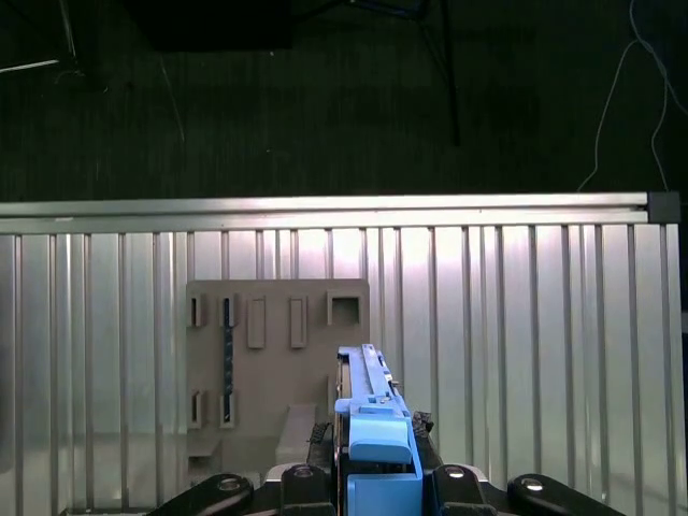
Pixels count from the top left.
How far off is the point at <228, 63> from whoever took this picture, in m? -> 1.298 m
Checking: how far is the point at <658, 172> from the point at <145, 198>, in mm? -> 1598 mm
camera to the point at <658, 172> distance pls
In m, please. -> 1.326 m
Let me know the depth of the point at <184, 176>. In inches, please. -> 50.7 in
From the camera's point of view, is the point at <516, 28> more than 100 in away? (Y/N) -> N
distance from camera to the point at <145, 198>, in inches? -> 50.8 in
